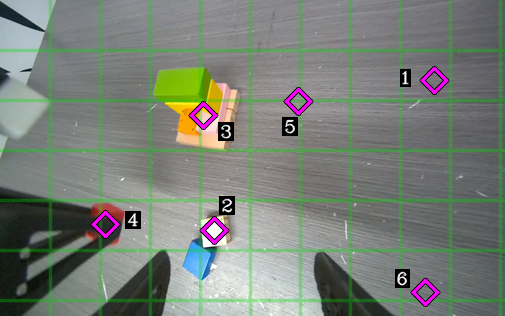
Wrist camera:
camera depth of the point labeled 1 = 18 centimetres
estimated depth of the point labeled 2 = 20 centimetres
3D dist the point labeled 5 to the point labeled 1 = 13 centimetres
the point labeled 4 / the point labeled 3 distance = 14 centimetres
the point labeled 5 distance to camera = 22 centimetres
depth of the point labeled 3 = 22 centimetres
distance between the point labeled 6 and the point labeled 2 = 20 centimetres
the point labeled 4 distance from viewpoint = 15 centimetres
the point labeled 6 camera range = 15 centimetres
